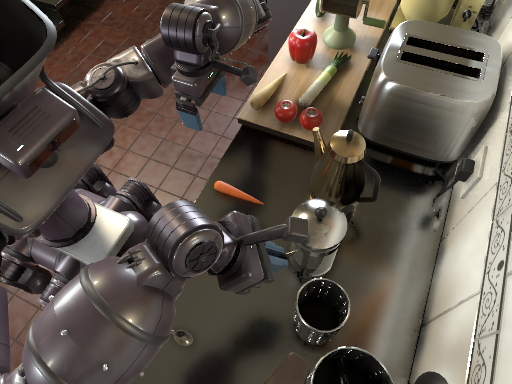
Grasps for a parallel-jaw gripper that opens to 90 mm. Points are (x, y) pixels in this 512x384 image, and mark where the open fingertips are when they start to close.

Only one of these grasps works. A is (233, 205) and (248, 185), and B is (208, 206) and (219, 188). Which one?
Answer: A

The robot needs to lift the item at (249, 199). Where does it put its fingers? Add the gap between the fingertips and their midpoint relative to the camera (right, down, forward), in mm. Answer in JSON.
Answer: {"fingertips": [[219, 197], [242, 185]], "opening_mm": 64, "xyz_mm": [-61, 0, 891]}

